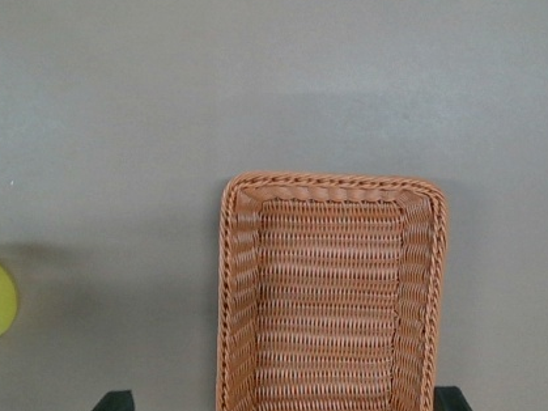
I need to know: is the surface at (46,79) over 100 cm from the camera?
no
